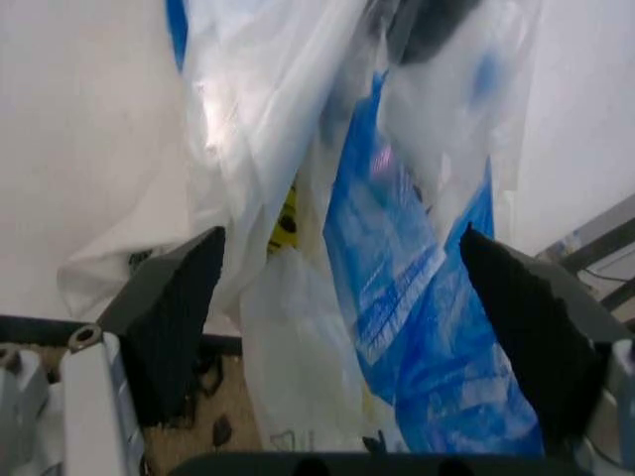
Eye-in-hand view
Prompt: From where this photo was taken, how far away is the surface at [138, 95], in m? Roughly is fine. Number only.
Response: 0.23

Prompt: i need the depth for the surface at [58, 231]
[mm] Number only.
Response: 308

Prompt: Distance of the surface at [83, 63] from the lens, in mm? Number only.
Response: 207

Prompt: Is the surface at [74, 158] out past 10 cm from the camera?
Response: yep

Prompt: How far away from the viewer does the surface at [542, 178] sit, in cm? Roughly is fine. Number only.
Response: 40

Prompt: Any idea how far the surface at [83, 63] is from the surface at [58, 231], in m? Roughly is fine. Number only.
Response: 0.16

